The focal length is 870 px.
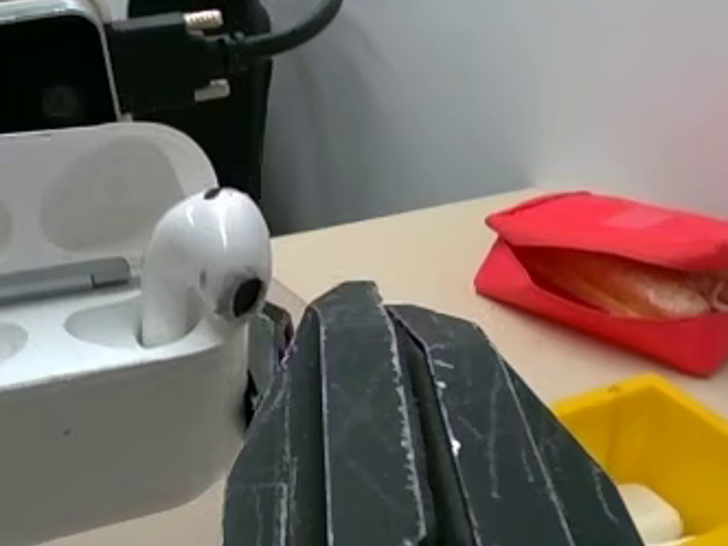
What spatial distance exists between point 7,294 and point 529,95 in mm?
869

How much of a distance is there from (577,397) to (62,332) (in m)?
0.36

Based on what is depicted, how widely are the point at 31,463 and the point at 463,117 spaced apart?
97.6 centimetres

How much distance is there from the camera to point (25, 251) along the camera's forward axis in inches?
5.85

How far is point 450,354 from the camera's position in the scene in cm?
7.7

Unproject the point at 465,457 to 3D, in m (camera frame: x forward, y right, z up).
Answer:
(0.065, 0.008, -0.014)

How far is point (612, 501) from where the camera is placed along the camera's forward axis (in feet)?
0.21

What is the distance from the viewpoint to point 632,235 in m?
0.67

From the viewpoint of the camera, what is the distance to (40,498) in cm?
12.0

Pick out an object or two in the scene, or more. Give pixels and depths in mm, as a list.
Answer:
- case [27,380]: 116 mm

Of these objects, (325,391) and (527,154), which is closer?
(325,391)

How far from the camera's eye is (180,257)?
11.9cm

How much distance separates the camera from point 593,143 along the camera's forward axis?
0.90 meters

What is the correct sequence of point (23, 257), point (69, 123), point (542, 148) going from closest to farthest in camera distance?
point (23, 257), point (69, 123), point (542, 148)

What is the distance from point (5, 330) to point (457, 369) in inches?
3.43

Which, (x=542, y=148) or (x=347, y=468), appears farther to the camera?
(x=542, y=148)

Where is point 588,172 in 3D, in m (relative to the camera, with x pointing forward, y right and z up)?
(0.908, 0.232, 0.105)

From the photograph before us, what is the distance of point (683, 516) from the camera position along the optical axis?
0.46m
